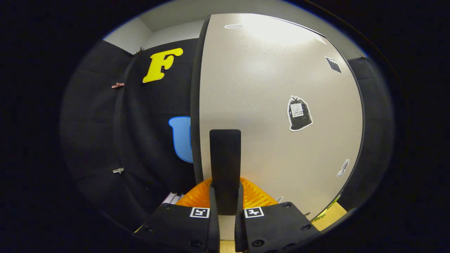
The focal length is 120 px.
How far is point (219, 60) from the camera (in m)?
0.136
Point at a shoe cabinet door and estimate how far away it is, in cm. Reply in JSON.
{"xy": [195, 105], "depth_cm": 14.4}
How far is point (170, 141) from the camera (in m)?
0.600
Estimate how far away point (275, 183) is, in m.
0.152
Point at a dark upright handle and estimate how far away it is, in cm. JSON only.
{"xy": [225, 158], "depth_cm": 11.0}
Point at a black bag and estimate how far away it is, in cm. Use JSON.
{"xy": [299, 113], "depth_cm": 13.8}
